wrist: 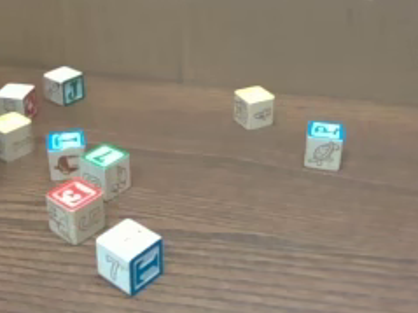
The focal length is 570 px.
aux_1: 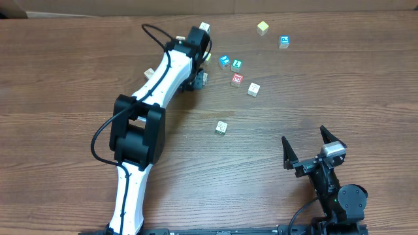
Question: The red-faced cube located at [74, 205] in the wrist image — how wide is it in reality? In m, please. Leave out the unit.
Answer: 0.041

